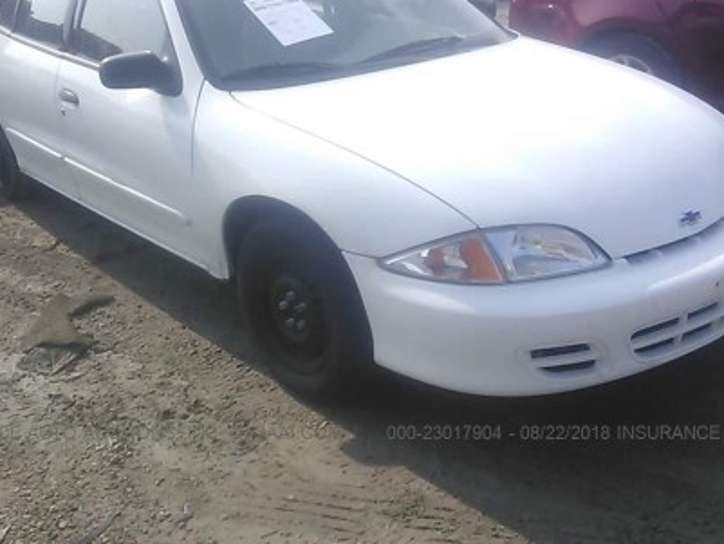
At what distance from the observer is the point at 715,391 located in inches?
152

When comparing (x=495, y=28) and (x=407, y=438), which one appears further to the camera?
(x=495, y=28)

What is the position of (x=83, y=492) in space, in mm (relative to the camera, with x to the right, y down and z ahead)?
(-895, 708, 3568)

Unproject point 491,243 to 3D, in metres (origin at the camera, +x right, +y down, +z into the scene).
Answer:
(0.39, -0.09, 3.27)

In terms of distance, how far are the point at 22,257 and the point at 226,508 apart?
256cm

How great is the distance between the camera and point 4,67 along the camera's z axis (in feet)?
18.2

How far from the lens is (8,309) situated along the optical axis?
492 centimetres

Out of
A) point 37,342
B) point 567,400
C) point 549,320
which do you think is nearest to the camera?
point 549,320

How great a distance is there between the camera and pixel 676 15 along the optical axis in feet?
20.2

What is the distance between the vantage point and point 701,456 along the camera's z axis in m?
3.52

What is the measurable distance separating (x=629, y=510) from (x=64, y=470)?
6.01 feet

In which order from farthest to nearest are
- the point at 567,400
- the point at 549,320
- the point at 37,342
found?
the point at 37,342
the point at 567,400
the point at 549,320

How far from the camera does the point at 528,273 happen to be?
3261 mm

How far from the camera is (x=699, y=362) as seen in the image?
405cm

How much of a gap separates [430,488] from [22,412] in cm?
160

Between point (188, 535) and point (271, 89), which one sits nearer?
point (188, 535)

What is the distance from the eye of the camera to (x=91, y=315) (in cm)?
480

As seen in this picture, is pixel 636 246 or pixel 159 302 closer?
pixel 636 246

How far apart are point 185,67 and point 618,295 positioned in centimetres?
194

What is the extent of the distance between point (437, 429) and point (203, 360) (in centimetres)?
107

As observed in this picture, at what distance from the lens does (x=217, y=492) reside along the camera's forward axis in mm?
3516

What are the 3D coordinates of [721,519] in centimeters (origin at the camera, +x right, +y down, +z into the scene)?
(104, 72, 320)

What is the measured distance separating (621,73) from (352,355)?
170cm
